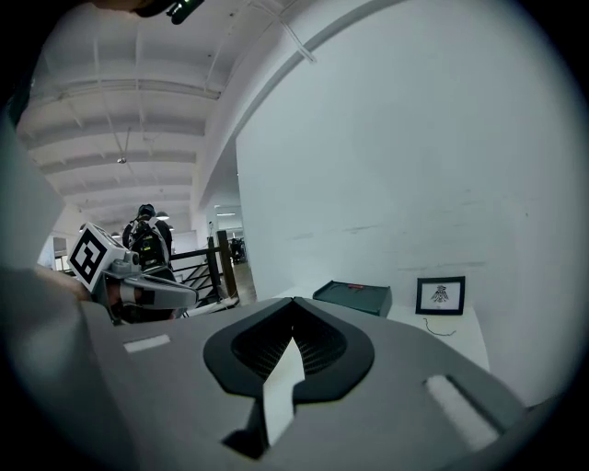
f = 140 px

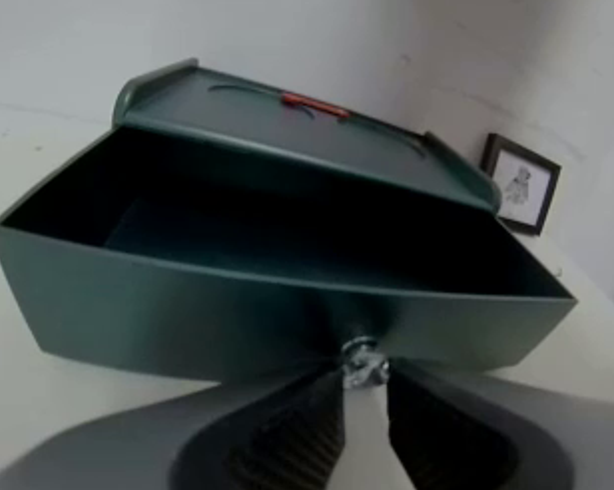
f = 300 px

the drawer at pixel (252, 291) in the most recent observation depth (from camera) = 10 cm
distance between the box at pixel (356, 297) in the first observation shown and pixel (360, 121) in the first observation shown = 61 cm
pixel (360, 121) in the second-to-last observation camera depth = 40 cm
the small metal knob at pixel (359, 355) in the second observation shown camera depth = 10 cm
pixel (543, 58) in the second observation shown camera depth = 24 cm
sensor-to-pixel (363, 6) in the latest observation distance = 21 cm
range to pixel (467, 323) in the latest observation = 11 cm
